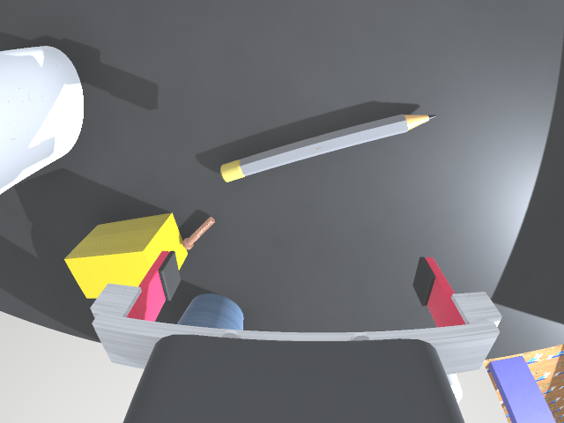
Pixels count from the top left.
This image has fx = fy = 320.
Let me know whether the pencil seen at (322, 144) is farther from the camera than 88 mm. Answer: Yes
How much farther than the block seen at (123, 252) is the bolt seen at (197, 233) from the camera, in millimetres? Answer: 37 mm farther.
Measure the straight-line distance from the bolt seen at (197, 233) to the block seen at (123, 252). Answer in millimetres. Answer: 53 mm or so.
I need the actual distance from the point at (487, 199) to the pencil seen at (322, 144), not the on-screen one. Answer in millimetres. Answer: Roughly 123 mm.
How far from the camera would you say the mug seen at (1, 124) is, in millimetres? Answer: Depth: 111 mm.
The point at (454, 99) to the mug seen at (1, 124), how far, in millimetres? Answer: Around 247 mm, point to point.
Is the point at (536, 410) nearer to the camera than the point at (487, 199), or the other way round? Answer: The point at (487, 199) is closer to the camera.
